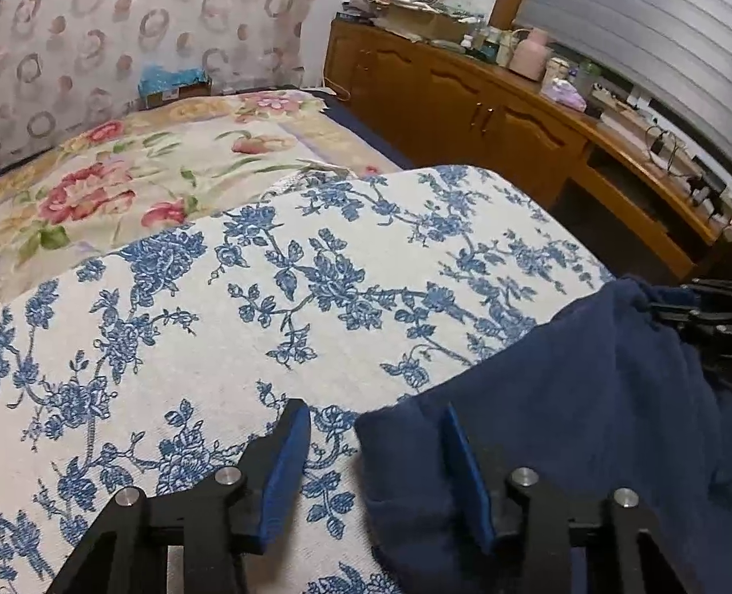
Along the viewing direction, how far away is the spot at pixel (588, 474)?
4.0 inches
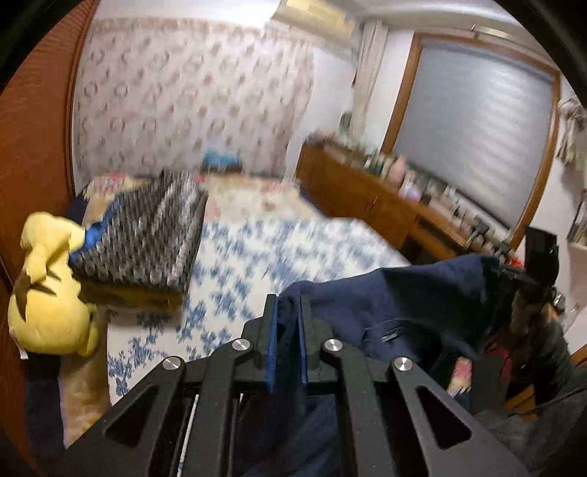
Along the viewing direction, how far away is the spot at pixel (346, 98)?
81.4 inches
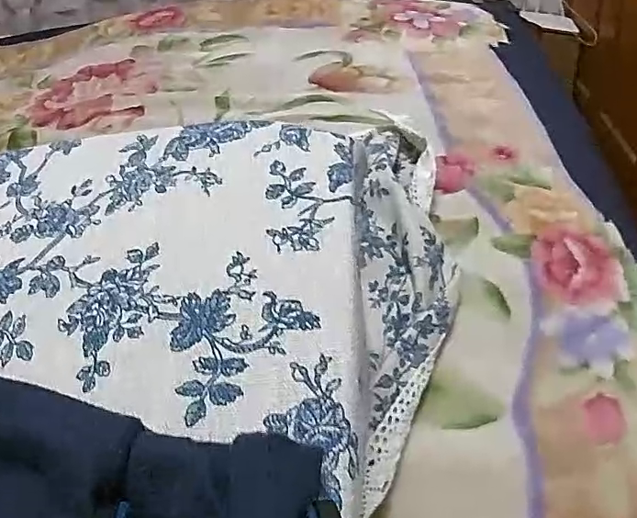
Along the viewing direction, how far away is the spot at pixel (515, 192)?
26.0 inches
